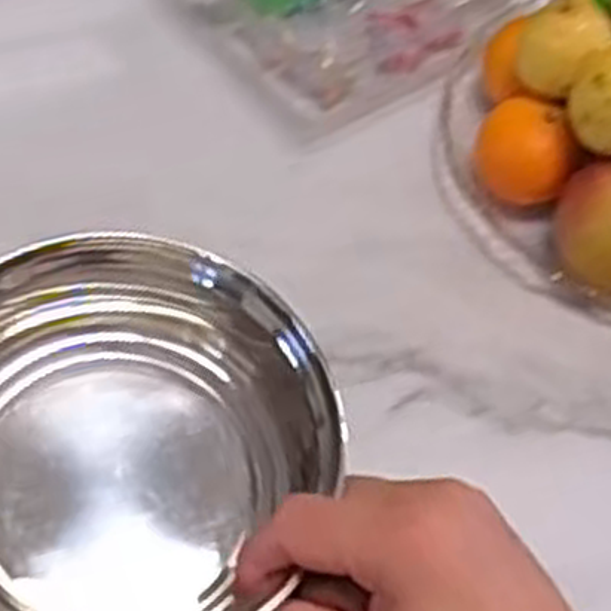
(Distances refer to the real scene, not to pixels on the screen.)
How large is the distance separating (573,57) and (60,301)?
340 mm

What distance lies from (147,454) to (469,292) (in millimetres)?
258

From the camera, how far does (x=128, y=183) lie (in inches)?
27.22

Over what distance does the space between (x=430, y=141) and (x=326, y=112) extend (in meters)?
0.066

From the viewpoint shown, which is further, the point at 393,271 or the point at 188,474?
the point at 393,271

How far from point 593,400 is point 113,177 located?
0.300m

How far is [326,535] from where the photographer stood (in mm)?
393

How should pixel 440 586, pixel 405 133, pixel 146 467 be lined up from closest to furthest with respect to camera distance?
pixel 440 586
pixel 146 467
pixel 405 133

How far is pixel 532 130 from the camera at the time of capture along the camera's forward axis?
0.660m

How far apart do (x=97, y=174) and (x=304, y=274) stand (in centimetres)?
13.8

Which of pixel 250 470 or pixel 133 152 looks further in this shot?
pixel 133 152

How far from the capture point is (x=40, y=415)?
466mm

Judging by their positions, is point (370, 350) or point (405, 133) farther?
point (405, 133)

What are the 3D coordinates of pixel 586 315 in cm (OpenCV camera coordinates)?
(15.6, 0.6, 66.4)

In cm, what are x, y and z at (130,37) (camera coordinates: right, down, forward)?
(-11.2, -17.0, 75.2)

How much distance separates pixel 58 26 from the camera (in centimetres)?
76.4

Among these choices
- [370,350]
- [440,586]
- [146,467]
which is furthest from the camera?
[370,350]

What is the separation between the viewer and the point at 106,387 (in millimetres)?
472

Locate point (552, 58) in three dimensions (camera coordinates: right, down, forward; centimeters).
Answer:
(13.3, -13.4, 65.0)

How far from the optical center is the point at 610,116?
2.006 feet

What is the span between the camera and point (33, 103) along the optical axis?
72.3 centimetres

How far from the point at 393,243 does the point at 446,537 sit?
32.3 centimetres

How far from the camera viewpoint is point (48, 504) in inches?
18.23
